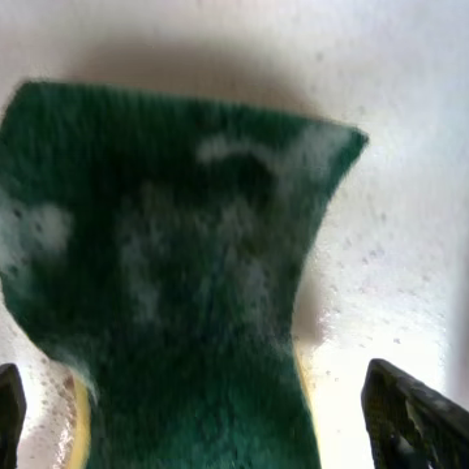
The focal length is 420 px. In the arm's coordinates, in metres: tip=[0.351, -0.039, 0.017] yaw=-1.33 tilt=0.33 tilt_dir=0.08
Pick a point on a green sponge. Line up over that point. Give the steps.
Green sponge: at (156, 196)
Where the gripper would land: (191, 385)
Offset right in the picture ≈ -0.008 m
Offset up in the picture ≈ 0.042 m
Picture right, in the arm's axes = (cos(yaw), sin(yaw)) = (cos(-1.33), sin(-1.33)) = (0.238, -0.971)
Picture up, in the arm's axes = (-sin(yaw), cos(yaw)) = (0.971, 0.238)
Move = offset right · picture right + offset up · picture up = -0.008 · (0.238, -0.971) + 0.042 · (0.971, 0.238) = (0.039, 0.018) m
Goal = tip + move = (0.351, -0.039) + (0.039, 0.018) = (0.390, -0.021) m
Length of the move = √(0.039² + 0.018²) = 0.043 m
Lined up to begin with (within 0.02 m)? 0.043 ≥ 0.02, so no
